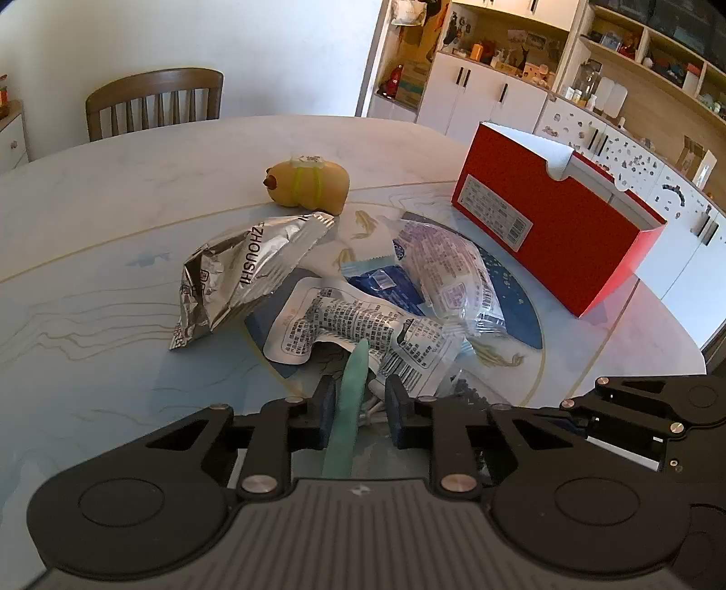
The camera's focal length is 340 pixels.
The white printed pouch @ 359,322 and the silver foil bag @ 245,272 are 6.8 cm apart.
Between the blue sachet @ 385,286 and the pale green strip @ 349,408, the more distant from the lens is the blue sachet.
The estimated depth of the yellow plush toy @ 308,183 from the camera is 27.6 cm.
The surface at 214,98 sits 86.8 cm from the camera.
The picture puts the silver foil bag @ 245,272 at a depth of 16.7 cm.
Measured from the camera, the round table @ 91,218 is 23.5 cm away.
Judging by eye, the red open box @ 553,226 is 28.3 cm from the camera.
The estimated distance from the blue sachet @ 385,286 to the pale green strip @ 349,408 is 11.2 cm.
